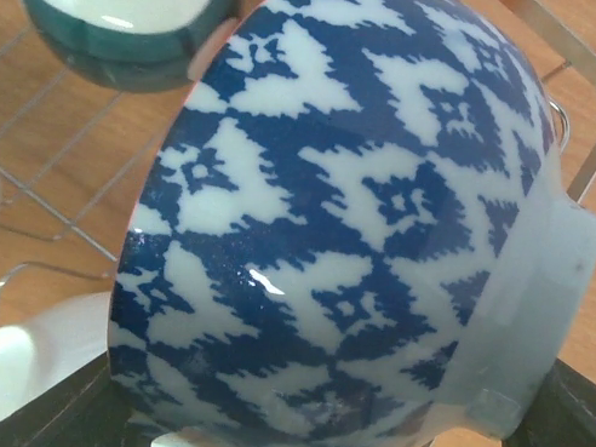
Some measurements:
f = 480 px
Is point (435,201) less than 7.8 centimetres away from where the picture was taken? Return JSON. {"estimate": true}
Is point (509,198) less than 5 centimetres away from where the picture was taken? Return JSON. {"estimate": false}
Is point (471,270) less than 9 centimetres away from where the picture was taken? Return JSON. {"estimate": true}
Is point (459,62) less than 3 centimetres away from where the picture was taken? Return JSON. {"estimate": false}
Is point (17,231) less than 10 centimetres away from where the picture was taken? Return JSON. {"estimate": false}
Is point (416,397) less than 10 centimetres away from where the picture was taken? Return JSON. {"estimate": true}
